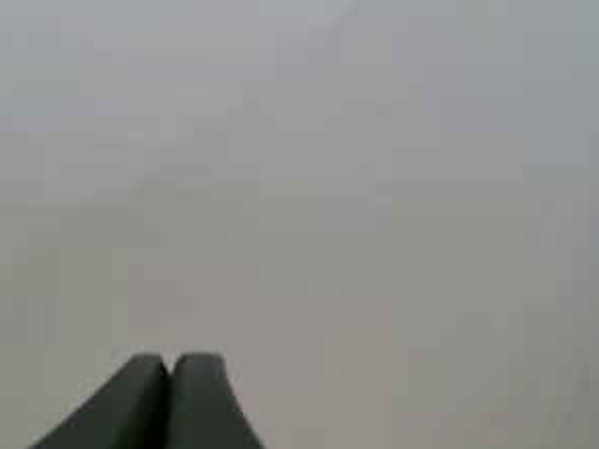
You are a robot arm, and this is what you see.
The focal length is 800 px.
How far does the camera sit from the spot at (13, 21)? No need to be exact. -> around 48cm
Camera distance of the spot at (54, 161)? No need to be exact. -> around 51cm
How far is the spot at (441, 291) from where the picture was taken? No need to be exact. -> around 56cm
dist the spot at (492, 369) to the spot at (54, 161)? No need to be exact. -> around 34cm
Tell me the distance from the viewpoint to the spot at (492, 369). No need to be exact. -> around 59cm
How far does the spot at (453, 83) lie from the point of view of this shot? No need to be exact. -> around 52cm
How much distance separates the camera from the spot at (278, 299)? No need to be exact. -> around 56cm
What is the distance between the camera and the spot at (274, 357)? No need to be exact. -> around 57cm
